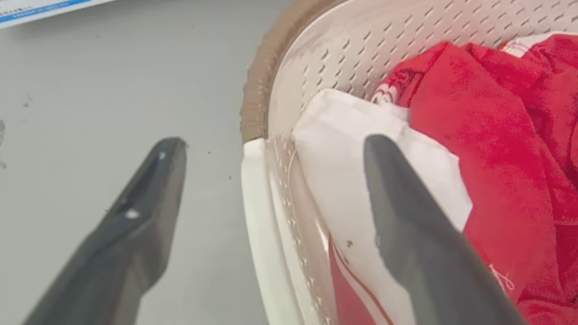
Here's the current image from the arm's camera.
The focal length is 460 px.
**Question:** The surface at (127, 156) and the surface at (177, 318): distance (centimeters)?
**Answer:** 12.3 cm

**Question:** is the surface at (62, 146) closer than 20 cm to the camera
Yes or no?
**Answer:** no

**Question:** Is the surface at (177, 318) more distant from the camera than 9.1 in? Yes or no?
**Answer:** yes

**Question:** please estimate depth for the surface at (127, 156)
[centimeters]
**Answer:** 34.2 cm

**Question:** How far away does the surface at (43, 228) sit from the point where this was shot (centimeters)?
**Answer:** 33.1 cm

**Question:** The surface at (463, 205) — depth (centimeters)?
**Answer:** 27.2 cm

